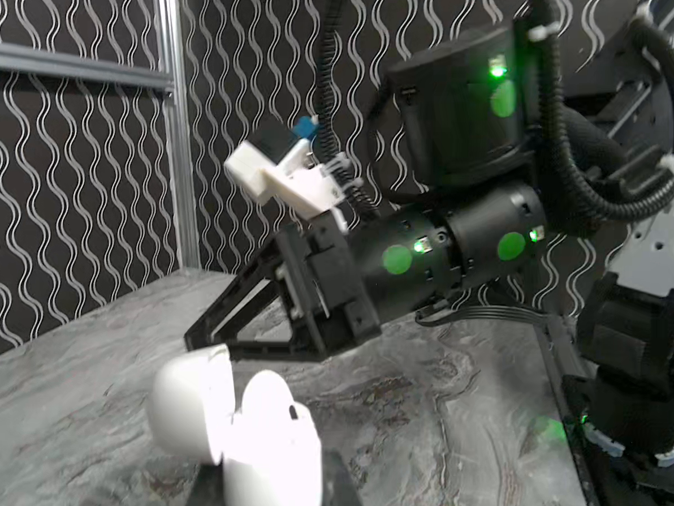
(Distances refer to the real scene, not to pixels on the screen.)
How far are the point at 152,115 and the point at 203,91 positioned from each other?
0.121 metres

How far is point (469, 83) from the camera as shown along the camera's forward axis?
18.4 cm

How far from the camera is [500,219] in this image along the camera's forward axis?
21.3 centimetres

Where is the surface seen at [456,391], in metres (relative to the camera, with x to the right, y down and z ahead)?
(0.139, 0.155, 0.482)

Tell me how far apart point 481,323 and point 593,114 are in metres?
0.440

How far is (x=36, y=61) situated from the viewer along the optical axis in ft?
1.705

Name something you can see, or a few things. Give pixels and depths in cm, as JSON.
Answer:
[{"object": "white charging case", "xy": [262, 468], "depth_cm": 7.0}]

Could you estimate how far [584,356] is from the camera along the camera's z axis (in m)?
0.382

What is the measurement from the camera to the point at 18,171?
0.529 metres

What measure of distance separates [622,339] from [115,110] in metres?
0.818

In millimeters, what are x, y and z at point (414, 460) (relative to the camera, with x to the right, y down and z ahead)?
(70, 185, 376)

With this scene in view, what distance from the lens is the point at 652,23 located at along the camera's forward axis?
0.272 metres

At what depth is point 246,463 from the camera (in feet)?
0.232

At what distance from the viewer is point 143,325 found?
0.590 meters

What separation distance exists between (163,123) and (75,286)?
38.8 centimetres

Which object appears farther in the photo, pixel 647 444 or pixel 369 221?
pixel 647 444

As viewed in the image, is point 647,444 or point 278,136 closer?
point 278,136

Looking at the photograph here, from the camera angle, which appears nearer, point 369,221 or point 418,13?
point 369,221
